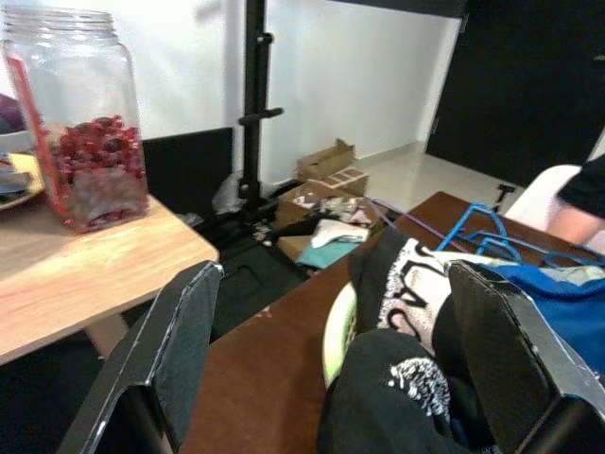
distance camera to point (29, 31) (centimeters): 41.0
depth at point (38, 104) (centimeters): 42.8
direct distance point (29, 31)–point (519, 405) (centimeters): 53.1
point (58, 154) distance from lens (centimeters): 45.9
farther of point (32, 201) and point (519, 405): point (32, 201)
